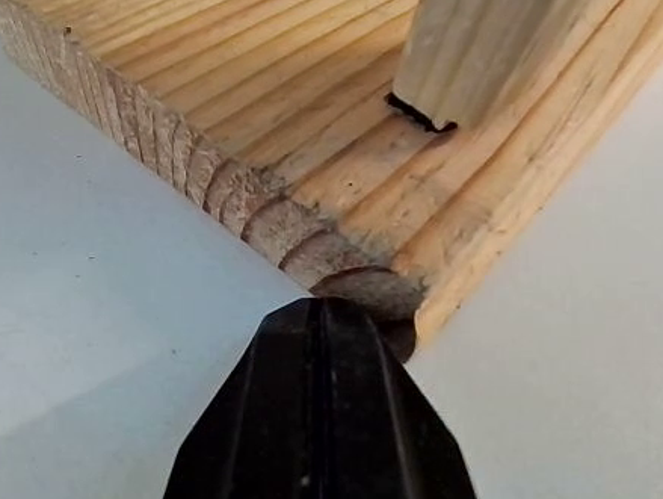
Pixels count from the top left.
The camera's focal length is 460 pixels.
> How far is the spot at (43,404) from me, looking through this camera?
Roughly 9.0 cm.
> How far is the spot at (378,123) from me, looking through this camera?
Roughly 10.2 cm.
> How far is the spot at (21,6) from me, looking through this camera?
Roughly 12.2 cm.
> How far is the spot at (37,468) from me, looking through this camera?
Roughly 8.3 cm.
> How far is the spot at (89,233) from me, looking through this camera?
Roughly 11.8 cm.
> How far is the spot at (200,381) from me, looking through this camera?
Roughly 9.6 cm.
